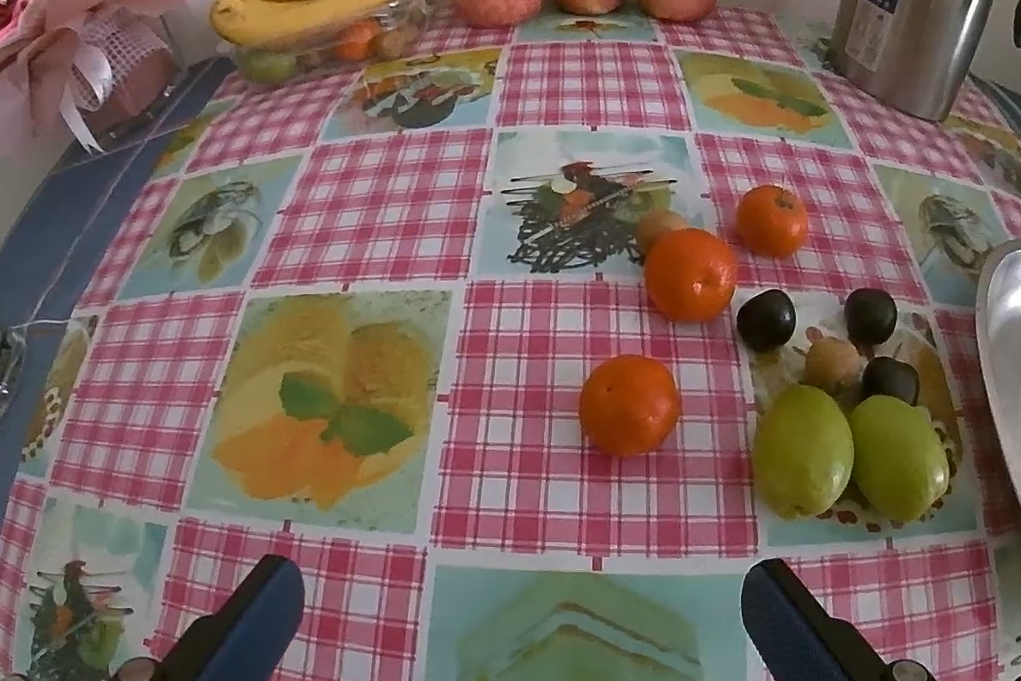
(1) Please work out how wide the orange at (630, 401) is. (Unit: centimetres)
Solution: Approximately 3.6 centimetres
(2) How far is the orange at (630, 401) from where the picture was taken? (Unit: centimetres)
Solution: Approximately 17.6 centimetres
